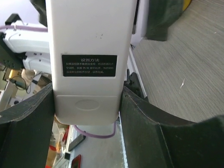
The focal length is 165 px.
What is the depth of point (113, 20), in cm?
9.9
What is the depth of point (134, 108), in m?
0.090
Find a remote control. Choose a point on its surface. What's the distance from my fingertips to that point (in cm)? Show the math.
Where the fingertips would meet: at (87, 87), depth ~ 14.9 cm
Remote control: at (90, 17), depth ~ 9.8 cm
Ahead = object depth - fingertip depth = 9.8 - 14.9 = -5.1 cm
Right of the fingertips ~ 0.3 cm
Down from the fingertips ~ -4.8 cm
Straight-line distance = sqrt(ahead**2 + right**2 + down**2) = sqrt((-5.1)**2 + 0.3**2 + (-4.8)**2) = 7.0 cm
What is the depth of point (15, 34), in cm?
35.6
